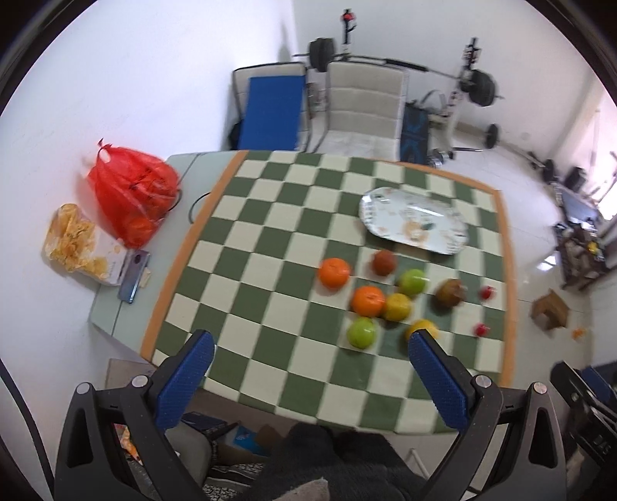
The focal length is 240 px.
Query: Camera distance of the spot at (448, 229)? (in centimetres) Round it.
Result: 53 centimetres
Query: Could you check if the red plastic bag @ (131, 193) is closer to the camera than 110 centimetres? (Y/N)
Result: Y
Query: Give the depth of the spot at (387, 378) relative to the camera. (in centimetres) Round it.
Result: 41 centimetres
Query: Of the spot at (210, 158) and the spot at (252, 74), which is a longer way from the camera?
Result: the spot at (252, 74)
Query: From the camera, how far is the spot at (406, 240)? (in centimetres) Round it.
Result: 52 centimetres
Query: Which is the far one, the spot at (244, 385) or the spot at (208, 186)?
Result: the spot at (208, 186)
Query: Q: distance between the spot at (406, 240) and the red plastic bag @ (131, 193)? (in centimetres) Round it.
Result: 72 centimetres
